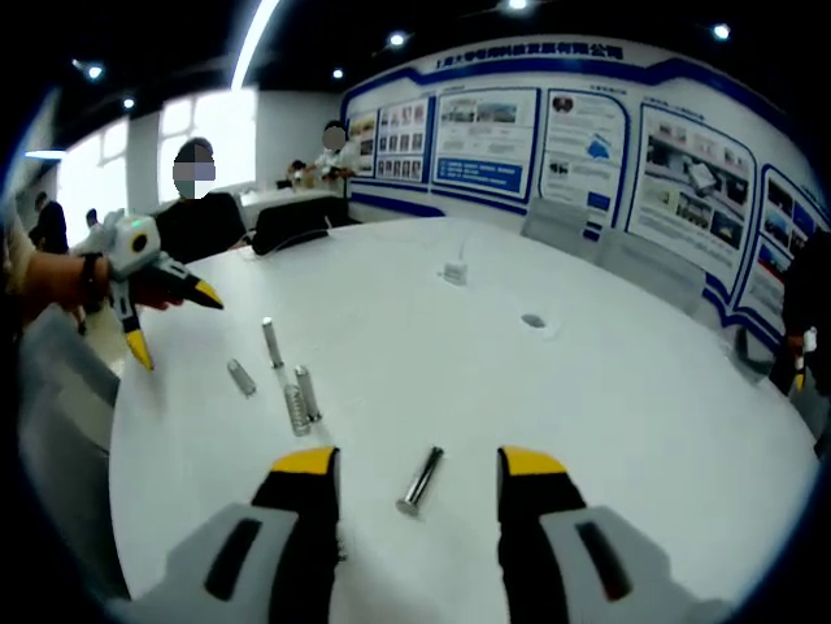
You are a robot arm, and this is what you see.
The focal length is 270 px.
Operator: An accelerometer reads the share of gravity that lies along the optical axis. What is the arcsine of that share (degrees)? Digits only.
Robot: 30
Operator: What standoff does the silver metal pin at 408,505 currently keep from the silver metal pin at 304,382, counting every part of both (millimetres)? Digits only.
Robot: 98
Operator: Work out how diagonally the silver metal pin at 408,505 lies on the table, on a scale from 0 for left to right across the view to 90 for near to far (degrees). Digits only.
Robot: 68
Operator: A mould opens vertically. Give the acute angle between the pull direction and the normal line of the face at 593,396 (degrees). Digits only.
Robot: 0
